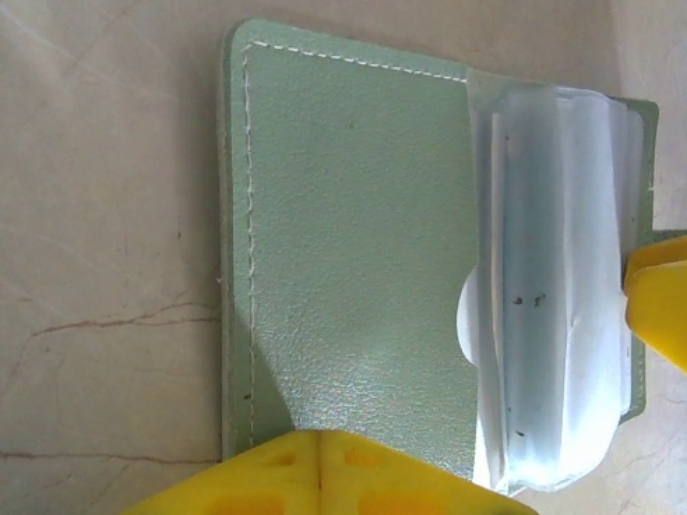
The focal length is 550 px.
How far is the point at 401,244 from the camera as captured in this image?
102mm

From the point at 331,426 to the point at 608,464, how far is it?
0.14m

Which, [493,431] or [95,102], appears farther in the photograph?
[493,431]

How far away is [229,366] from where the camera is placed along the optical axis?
3.21 inches

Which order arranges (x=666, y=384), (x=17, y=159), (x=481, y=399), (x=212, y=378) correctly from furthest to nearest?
(x=666, y=384) → (x=481, y=399) → (x=212, y=378) → (x=17, y=159)

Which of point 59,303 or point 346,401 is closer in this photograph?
point 59,303

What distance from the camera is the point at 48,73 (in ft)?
0.22

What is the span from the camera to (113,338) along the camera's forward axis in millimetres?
74

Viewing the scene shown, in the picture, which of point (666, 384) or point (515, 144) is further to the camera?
point (666, 384)

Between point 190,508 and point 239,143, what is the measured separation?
0.05 m

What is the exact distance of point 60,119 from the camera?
0.223 feet

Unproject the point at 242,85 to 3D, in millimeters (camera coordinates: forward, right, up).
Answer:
(79, -15, 25)

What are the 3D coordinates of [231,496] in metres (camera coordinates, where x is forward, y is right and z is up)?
(0.070, -0.015, -0.031)

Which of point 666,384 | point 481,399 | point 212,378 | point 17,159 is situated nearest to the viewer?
point 17,159

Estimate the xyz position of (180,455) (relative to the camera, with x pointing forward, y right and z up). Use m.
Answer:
(0.082, -0.025, -0.030)

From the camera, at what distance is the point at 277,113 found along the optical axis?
0.271 ft

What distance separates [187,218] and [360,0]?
54 millimetres

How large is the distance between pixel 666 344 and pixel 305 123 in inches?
3.53

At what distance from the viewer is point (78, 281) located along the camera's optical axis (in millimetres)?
71

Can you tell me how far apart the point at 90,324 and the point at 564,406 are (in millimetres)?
106

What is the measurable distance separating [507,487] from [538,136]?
84mm

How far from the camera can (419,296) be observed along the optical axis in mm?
106

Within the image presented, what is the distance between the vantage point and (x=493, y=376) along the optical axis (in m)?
0.13
